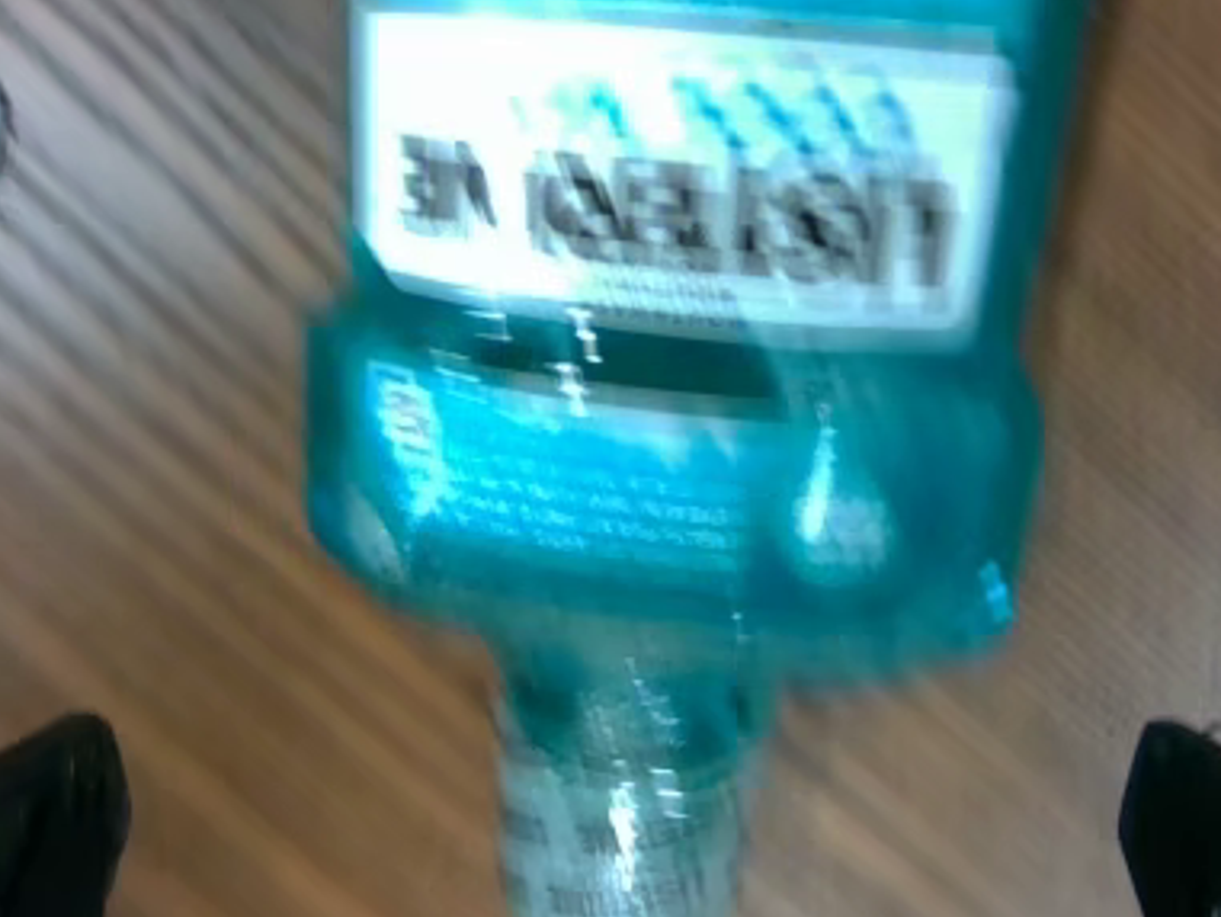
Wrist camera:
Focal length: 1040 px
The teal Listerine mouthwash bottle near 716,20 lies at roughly 9 cm from the camera.
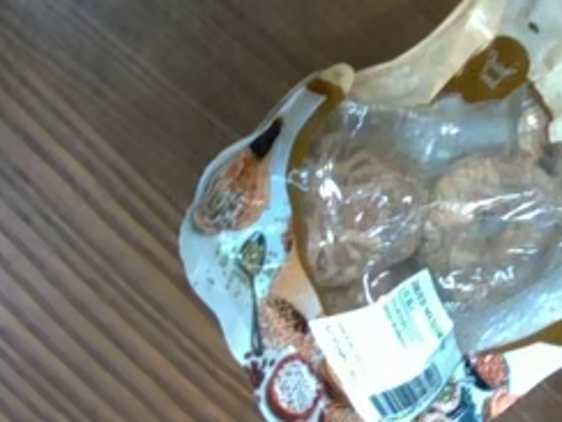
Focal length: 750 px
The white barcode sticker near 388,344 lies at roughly 22 cm from the camera.
